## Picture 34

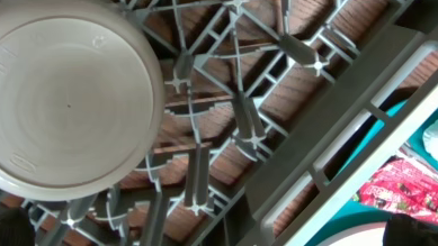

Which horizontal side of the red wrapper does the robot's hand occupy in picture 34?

left

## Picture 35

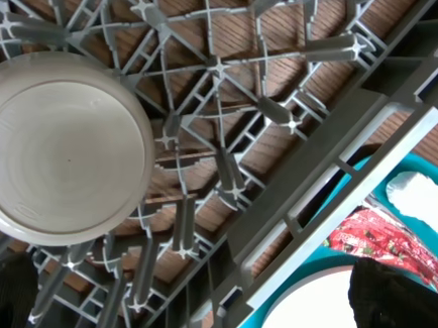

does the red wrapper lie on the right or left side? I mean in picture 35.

right

